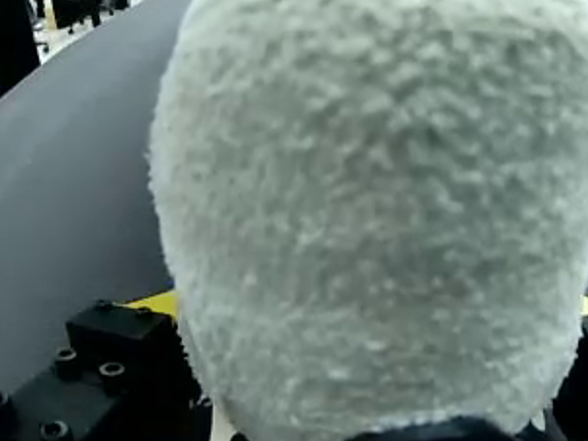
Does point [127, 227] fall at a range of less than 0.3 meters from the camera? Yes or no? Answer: yes
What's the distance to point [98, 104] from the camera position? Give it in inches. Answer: 11.5 inches
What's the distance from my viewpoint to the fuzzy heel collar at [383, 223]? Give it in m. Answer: 0.045 meters
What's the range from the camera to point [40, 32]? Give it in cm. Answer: 350.6 centimeters
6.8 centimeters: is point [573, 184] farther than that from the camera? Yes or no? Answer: no
